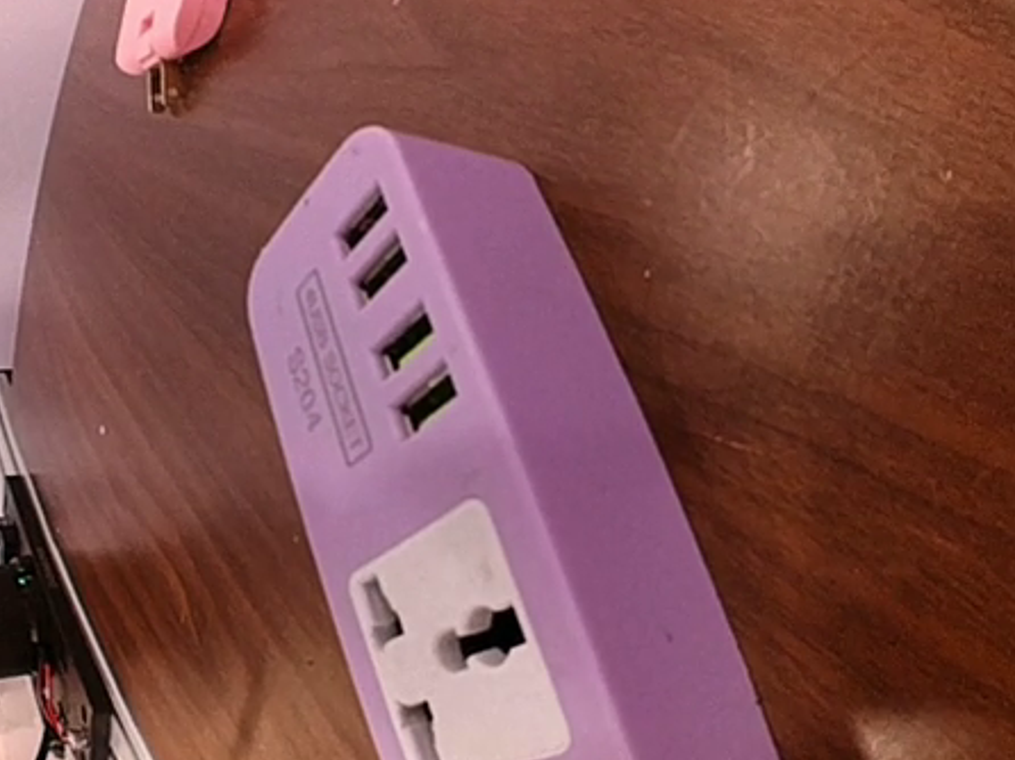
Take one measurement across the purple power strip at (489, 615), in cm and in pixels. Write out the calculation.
Physical size ≈ 5.5 cm
Edges: (352, 665), (694, 542)
Apparent size = √((694 - 352)² + (665 - 542)²) = 363 px
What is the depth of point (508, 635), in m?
0.098
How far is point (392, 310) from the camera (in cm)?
10.7
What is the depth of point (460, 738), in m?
0.101
